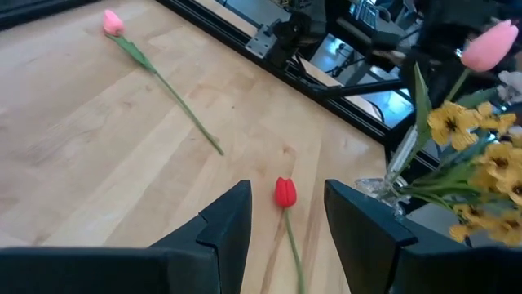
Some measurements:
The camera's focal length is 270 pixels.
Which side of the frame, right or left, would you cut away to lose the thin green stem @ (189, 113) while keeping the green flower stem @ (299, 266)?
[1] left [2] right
1
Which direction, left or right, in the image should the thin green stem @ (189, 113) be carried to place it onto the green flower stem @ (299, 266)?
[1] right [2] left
1
